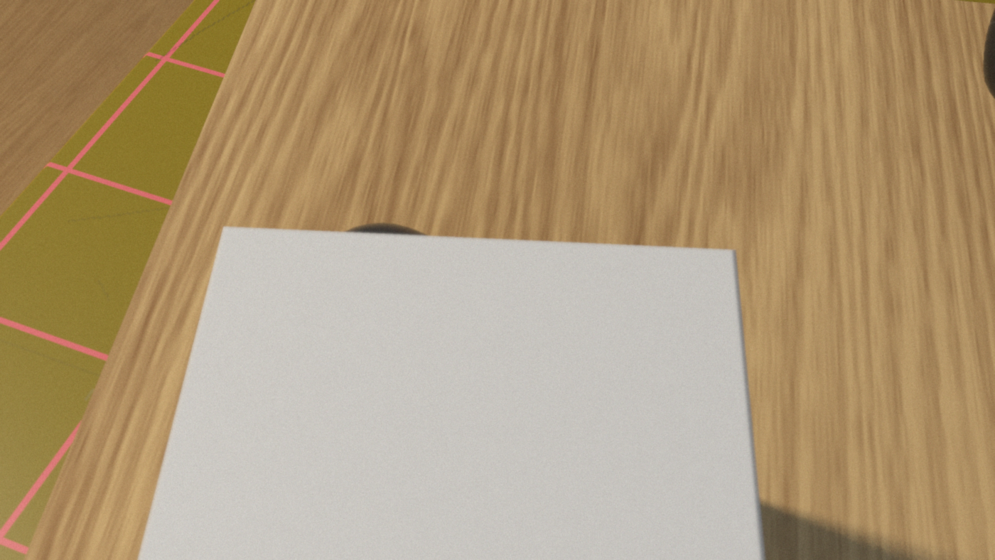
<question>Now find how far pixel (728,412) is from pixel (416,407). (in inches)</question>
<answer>2.0</answer>
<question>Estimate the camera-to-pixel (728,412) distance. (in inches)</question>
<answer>8.1</answer>
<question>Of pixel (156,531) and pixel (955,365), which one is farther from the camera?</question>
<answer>pixel (955,365)</answer>
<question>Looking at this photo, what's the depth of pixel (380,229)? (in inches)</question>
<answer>11.1</answer>
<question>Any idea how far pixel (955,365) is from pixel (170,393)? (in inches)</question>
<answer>7.4</answer>
